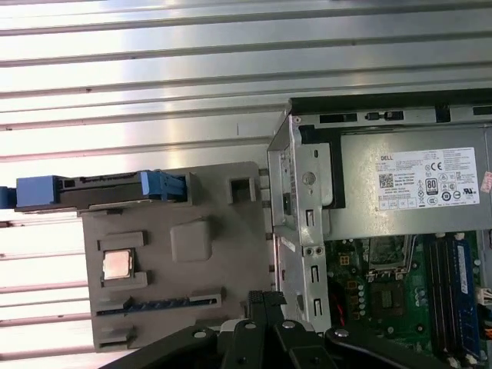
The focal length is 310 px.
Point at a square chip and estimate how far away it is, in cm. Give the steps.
Position in the image: (387, 295)
Edge pixels: (386, 282), (388, 316)
Span in the image = sqrt((388 - 386)^2 + (316 - 282)^2) = 34 px
Actual span ≈ 4.0 cm
Distance = focal length * actual span / span in the image = 310 * 4.0 / 34 = 36.5 cm
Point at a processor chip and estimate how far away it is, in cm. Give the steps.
Position in the image: (117, 263)
Edge pixels: (103, 264), (131, 264)
Span in the image = 131 - 103 = 28 px
Actual span ≈ 3.3 cm
Distance = focal length * actual span / span in the image = 310 * 3.3 / 28 = 36.5 cm
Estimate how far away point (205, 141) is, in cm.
38.1
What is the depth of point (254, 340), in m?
0.10
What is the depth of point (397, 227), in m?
0.22
